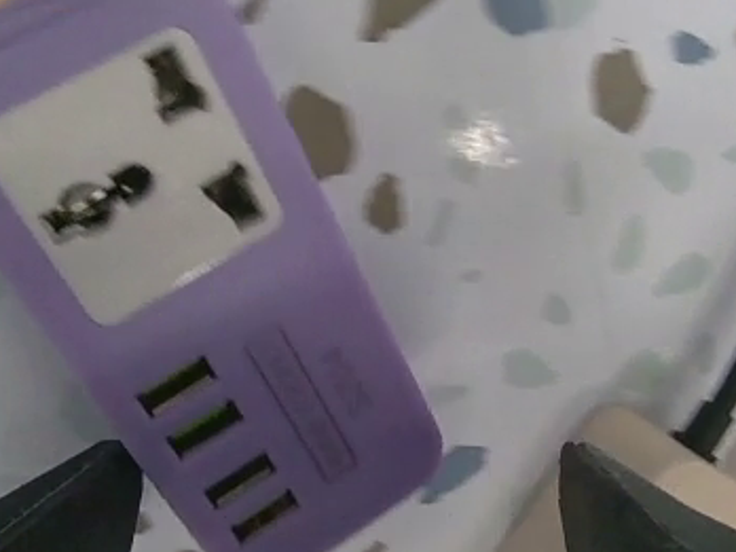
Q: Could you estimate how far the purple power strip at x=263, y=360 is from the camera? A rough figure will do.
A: 14 cm
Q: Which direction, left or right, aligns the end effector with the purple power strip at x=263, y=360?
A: Left
